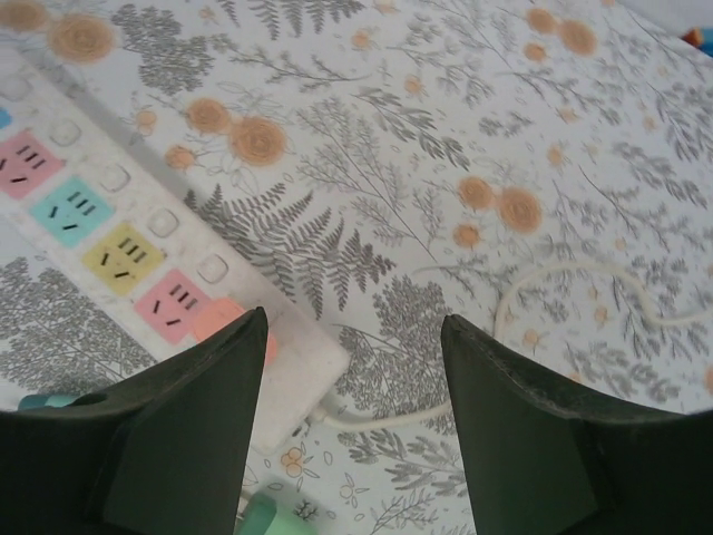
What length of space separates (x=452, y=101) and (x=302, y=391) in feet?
0.882

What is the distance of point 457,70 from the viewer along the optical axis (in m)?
0.383

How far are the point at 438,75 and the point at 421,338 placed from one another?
0.227 metres

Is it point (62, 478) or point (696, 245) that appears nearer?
point (62, 478)

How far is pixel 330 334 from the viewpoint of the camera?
11.99 inches

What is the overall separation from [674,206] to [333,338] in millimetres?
339

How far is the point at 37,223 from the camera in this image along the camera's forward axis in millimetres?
254

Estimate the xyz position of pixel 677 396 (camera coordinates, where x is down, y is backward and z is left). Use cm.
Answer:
(10.6, -35.2, -25.9)

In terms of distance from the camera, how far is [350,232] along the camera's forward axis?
0.326 meters

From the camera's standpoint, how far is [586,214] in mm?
376

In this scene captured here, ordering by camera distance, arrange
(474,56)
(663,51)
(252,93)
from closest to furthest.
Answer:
(252,93) → (474,56) → (663,51)

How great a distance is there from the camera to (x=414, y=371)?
0.311 m

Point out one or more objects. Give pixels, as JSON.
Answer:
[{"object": "pink plug", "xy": [218, 320]}]

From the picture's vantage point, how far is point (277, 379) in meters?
0.261

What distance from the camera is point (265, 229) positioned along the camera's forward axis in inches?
12.33

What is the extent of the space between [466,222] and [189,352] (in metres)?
0.281

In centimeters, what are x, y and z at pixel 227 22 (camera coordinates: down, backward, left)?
(-19.4, -34.7, 10.4)

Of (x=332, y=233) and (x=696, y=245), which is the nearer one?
(x=332, y=233)
